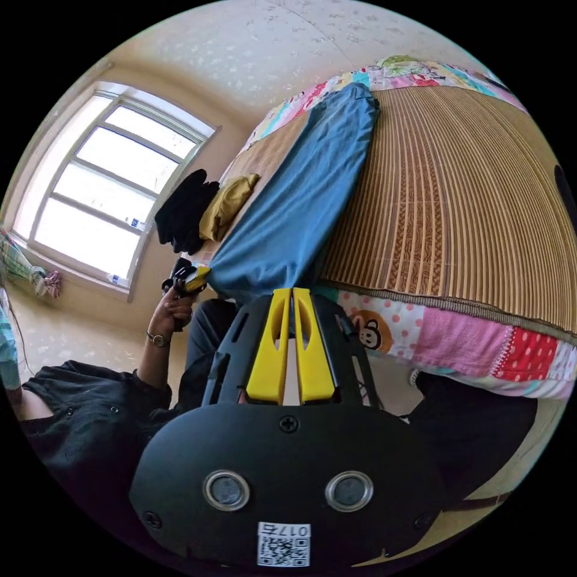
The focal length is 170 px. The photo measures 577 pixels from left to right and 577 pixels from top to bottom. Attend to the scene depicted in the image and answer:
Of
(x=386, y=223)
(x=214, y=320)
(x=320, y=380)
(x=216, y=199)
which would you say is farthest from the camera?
(x=216, y=199)

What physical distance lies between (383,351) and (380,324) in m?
0.04

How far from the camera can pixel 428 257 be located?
0.16m

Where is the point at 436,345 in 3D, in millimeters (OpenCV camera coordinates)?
(171, 58, 146)

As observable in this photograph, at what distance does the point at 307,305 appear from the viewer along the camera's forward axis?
105mm

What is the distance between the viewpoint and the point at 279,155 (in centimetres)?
52.1

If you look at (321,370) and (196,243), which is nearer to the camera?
(321,370)

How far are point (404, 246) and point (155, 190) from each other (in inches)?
80.45

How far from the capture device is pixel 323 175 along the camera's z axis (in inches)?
12.22

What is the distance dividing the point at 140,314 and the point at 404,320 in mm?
1864

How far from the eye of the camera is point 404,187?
0.20 metres

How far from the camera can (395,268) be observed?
19.0 centimetres

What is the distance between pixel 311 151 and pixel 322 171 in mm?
144

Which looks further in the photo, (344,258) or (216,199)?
(216,199)

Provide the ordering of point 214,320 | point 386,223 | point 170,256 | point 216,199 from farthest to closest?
point 170,256
point 216,199
point 214,320
point 386,223

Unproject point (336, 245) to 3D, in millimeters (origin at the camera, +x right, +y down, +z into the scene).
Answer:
(77, -80, 261)

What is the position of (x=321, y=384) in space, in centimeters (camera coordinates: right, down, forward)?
(1.3, 3.6, 6.2)

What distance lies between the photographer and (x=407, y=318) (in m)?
0.17

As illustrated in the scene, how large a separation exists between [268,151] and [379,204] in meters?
0.69

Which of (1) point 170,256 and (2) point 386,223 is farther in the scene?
(1) point 170,256

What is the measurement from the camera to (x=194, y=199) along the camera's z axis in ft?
2.20

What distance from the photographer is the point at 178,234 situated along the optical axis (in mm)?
678
